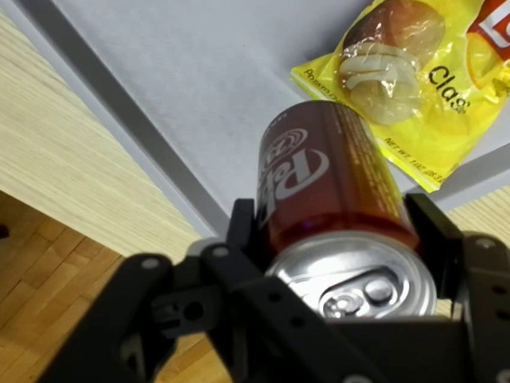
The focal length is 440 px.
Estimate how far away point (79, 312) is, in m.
1.435
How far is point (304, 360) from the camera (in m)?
0.074
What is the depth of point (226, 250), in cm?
12.3
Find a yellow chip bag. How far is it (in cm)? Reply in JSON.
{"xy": [468, 28], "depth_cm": 21.6}
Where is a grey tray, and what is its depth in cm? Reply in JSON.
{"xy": [174, 38], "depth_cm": 26.6}
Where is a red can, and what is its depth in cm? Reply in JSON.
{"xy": [331, 216], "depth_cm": 13.0}
